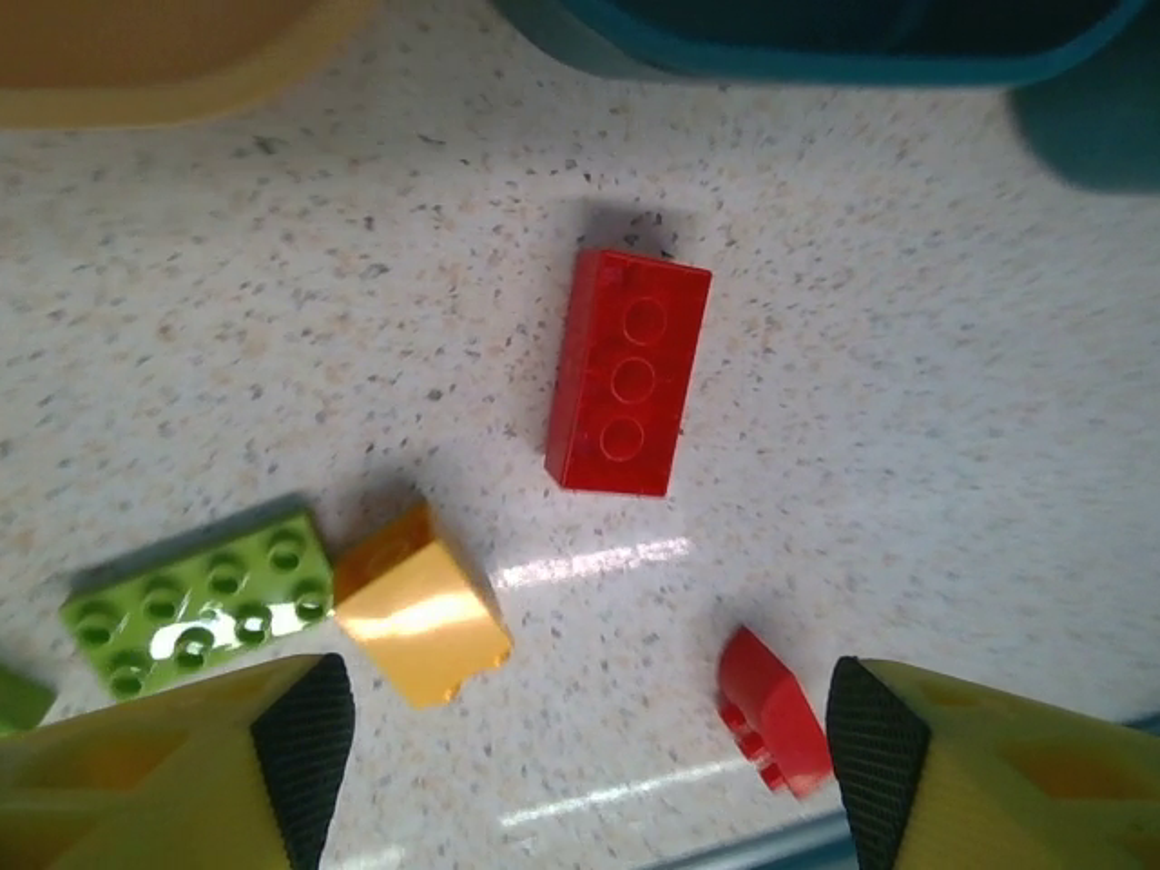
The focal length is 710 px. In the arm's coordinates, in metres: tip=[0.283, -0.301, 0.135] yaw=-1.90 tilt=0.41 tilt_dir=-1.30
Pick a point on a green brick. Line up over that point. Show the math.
Green brick: pixel (183, 617)
Going straight down, the gripper lands at: (452, 458)
Gap right in the picture ≈ -0.073 m
Gap up in the picture ≈ -0.034 m
Picture right, in the arm's axes = (cos(yaw), sin(yaw)) = (cos(-1.90), sin(-1.90)) = (-0.323, -0.946)
Picture up, in the arm's axes = (-sin(yaw), cos(yaw)) = (0.946, -0.323)
Move = gap right · picture right + gap up · picture up = -0.073 · (-0.323, -0.946) + (-0.034) · (0.946, -0.323) = (-0.009, 0.080) m
Target = tip + move = (0.283, -0.301) + (-0.009, 0.080) = (0.274, -0.221) m
Distance to move = √((-0.009)² + 0.080²) = 0.081 m
Lined up to begin with (within 0.02 m)? 0.081 ≥ 0.02, so no
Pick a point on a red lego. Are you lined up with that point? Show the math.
Red lego: pixel (638, 307)
Going straight down, the gripper lands at: (452, 458)
Gap right in the picture ≈ 0.046 m
Gap up in the picture ≈ 0.043 m
Picture right, in the arm's axes = (cos(yaw), sin(yaw)) = (cos(-1.90), sin(-1.90)) = (-0.323, -0.946)
Picture up, in the arm's axes = (-sin(yaw), cos(yaw)) = (0.946, -0.323)
Move = gap right · picture right + gap up · picture up = 0.046 · (-0.323, -0.946) + 0.043 · (0.946, -0.323) = (0.026, -0.057) m
Target = tip + move = (0.283, -0.301) + (0.026, -0.057) = (0.309, -0.358) m
Distance to move = √(0.026² + (-0.057)²) = 0.063 m
Lined up (within 0.02 m)? 0.063 ≥ 0.02, so no
